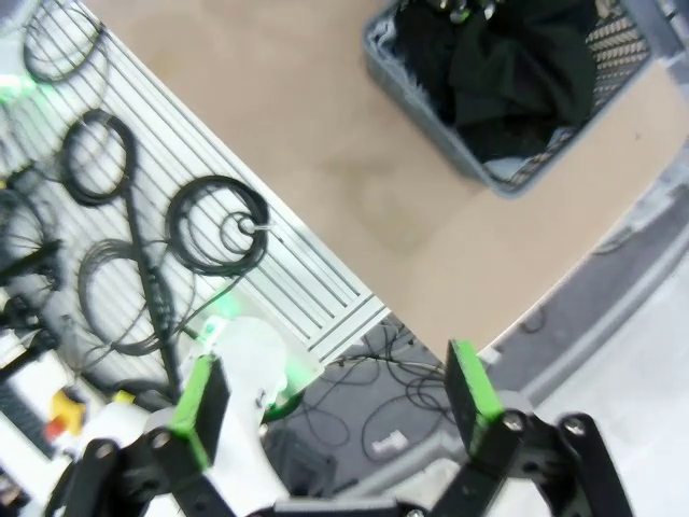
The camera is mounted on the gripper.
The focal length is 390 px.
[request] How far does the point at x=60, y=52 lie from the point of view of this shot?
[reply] Its depth is about 21.0 inches.
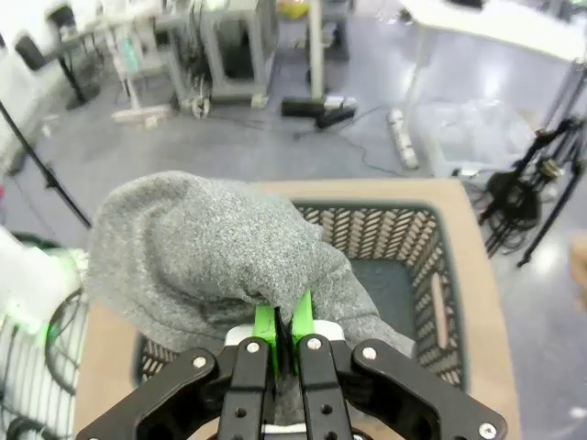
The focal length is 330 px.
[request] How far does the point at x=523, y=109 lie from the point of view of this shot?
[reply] Its depth is about 79.9 inches.
